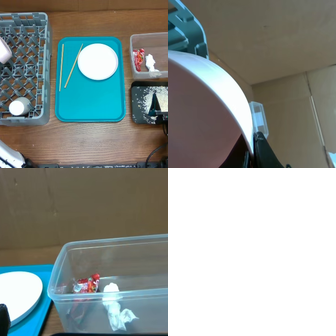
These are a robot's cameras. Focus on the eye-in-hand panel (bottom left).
depth from camera for the spot at (157, 229)
Roughly is fine. -> 60 centimetres
If I'm looking through this camera, how far away is the spot at (59, 277)? Roughly is fine. -> 32 centimetres
For this image, determine the depth of the spot at (150, 180). Roughly is fine. -> 53 centimetres
Along the viewing direction, how far away is the spot at (104, 179)? Roughly is fine. -> 54 centimetres
What's the straight distance from the spot at (104, 179) over to the spot at (114, 191)? Roughly is fine. -> 5 centimetres
Which sits in front relative to the camera, the spot at (68, 288) or the spot at (37, 190)? -> the spot at (68, 288)
